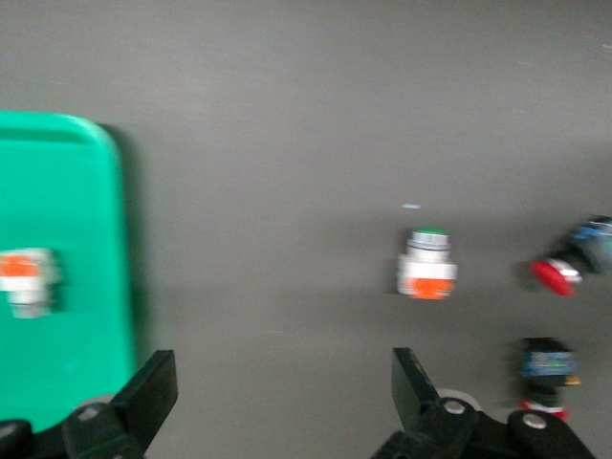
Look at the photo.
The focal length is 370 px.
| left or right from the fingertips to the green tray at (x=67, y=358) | left |
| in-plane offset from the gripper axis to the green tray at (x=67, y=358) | left 0.247 m / down 0.090 m |
